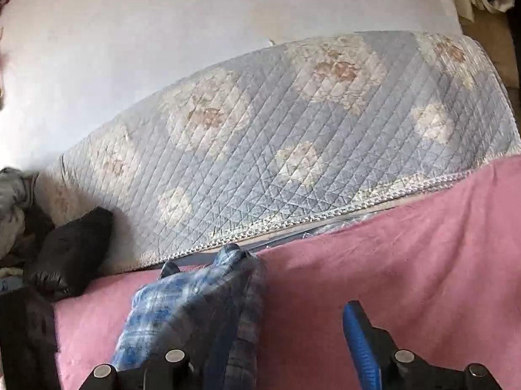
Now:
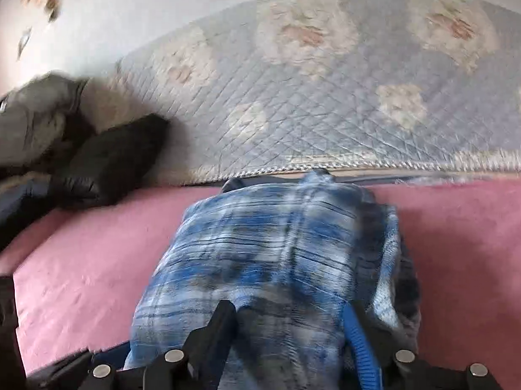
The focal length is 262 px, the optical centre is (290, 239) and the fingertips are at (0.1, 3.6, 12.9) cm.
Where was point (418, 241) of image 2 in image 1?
[313, 291]
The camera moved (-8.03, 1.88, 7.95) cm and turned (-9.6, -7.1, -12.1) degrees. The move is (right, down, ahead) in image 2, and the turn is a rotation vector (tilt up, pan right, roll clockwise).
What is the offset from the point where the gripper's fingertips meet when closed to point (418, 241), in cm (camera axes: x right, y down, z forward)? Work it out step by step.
In image 1: (313, 291)
Lens distortion: too large to triangulate
Depth by eye: about 25.1 cm
Right of the camera: about 13.4 cm
Down from the camera: about 0.2 cm
From the fingertips = (right, down, depth) - fingertips = (13.4, 0.2, 25.1) - (0.1, 3.6, 12.9) = (13.3, -3.4, 12.2) cm
Between the fingers? no
